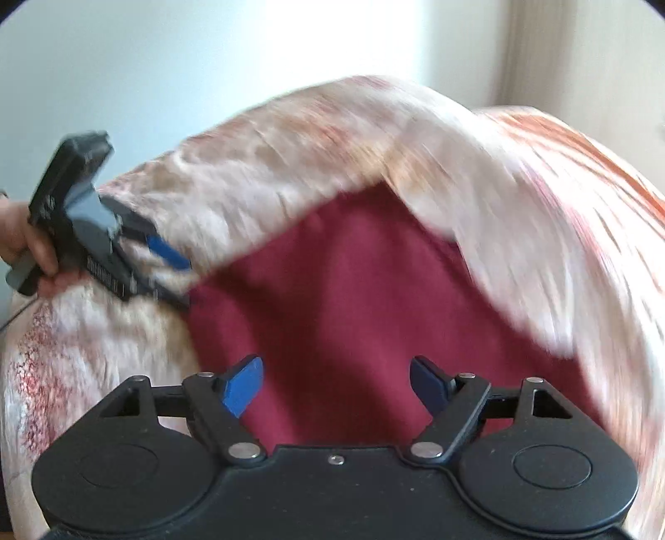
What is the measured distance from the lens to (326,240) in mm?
313

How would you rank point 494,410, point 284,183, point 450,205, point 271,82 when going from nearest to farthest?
point 494,410 < point 450,205 < point 284,183 < point 271,82

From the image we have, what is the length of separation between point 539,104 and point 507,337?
2.16m

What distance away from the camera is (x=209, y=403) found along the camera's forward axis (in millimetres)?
75

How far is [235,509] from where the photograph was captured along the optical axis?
39 millimetres

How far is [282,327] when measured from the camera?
0.875 ft

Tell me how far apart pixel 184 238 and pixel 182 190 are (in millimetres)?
105

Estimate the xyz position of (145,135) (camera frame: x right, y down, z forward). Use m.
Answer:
(-0.761, -0.599, 0.954)

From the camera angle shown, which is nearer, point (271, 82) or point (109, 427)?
point (109, 427)

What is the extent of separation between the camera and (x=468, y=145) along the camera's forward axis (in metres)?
0.38

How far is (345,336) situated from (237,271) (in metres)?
0.13

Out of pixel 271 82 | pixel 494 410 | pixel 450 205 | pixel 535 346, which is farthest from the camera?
pixel 271 82

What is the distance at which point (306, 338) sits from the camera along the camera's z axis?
0.846ft

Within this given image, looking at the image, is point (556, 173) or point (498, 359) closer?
point (498, 359)

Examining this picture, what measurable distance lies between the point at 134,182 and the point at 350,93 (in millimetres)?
416

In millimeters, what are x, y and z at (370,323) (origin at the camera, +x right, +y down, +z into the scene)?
(28, 31, 263)

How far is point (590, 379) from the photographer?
20.2 centimetres

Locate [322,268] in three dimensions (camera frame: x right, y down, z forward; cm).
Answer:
(-1.4, -1.7, 29.5)

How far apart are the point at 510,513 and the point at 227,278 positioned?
0.31 metres

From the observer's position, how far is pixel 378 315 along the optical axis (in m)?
0.27

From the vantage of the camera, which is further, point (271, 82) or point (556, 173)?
point (271, 82)

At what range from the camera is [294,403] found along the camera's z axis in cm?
22.9

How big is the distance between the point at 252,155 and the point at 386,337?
0.34 m
